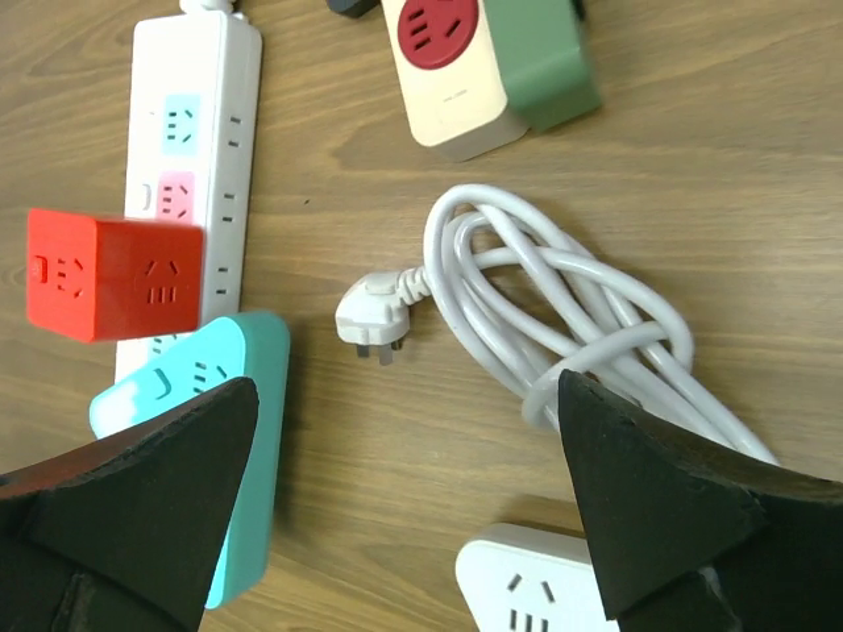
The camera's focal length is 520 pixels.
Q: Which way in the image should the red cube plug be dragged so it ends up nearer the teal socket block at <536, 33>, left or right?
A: right
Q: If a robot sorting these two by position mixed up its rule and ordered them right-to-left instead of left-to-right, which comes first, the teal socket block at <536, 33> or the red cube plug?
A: the teal socket block
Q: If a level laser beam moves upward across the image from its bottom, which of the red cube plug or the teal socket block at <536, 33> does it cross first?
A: the red cube plug
